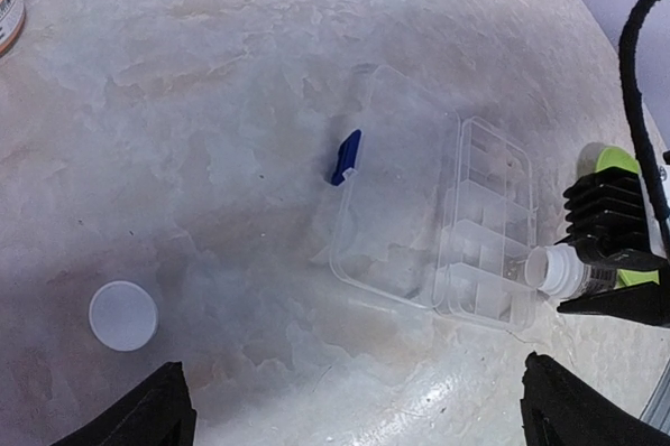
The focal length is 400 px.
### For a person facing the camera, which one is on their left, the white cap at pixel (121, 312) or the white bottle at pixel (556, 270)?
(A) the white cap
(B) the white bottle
(B)

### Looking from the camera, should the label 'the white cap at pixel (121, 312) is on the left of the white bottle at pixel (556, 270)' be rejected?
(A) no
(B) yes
(A)

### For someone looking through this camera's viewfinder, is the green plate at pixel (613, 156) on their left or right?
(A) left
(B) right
(B)

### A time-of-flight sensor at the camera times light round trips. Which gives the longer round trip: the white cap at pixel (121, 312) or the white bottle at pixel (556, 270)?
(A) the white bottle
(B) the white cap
(A)

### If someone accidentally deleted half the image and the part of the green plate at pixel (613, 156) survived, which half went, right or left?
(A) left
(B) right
(A)

